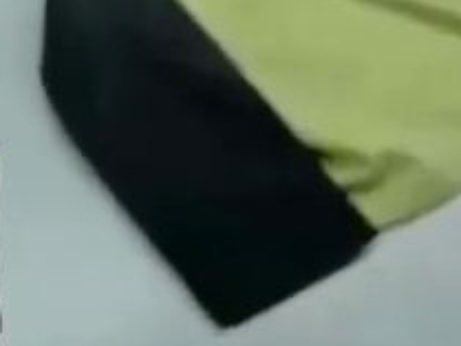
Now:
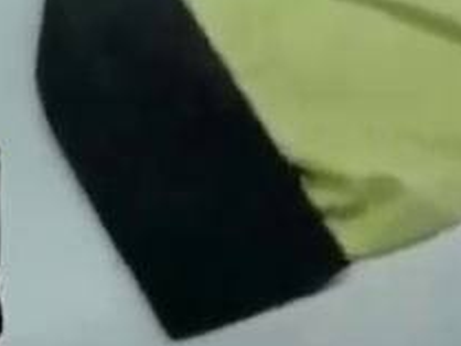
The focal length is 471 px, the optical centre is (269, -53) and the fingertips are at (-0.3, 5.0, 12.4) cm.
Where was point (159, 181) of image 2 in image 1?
[185, 173]
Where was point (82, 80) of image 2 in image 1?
[90, 76]
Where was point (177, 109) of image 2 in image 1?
[187, 101]
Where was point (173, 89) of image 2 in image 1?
[180, 82]
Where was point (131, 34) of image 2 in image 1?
[132, 31]
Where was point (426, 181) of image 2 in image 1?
[434, 153]
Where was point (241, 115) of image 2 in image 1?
[253, 104]
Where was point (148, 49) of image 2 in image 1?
[151, 45]
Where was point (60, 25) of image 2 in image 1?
[62, 25]
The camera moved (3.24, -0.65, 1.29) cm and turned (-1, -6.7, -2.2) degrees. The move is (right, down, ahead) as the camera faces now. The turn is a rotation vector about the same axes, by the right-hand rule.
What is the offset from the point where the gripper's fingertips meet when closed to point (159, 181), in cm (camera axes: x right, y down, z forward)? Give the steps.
In image 1: (185, 173)
Lens distortion: significant, but it mostly cancels in the depth
With the camera's turn undone = (185, 173) rotated by (1, 6.7, 2.2) degrees = (233, 157)
Disparity in x = 233 − 159 = 74 px
Pixels from centre = 233 − 269 = -36 px
Depth = (focal length × move right − pixels from centre × move ahead) / disparity = (471 × 3.24 − (-36) × 1.29) / 74 = (1526.04 − (-46.44)) / 74 = 1572.48 / 74 = 21.2 cm
Right of the camera ≈ -5.5 cm
Down from the camera ≈ 11.9 cm
Offset = (right, down, depth) − fingertips = (-5.5, 11.9, 21.2) − (-0.3, 5.0, 12.4) = (-5.2, 6.9, 8.8) cm
Would closing now pinch that exact spot? no
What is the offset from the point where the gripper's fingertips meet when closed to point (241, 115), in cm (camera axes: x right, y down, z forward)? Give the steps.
In image 1: (253, 104)
Lens distortion: small
With the camera's turn undone = (253, 104) rotated by (1, 6.7, 2.2) degrees = (302, 96)
Disparity in x = 302 − 241 = 61 px
Pixels from centre = 302 − 269 = 33 px
Depth = (focal length × move right − pixels from centre × move ahead) / disparity = (471 × 3.24 − 33 × 1.29) / 61 = (1526.04 − 42.57) / 61 = 1483.47 / 61 = 24.3 cm
Right of the camera ≈ -1.5 cm
Down from the camera ≈ 9.2 cm
Offset = (right, down, depth) − fingertips = (-1.5, 9.2, 24.3) − (-0.3, 5.0, 12.4) = (-1.2, 4.2, 11.9) cm
Would closing now pinch that exact spot? no
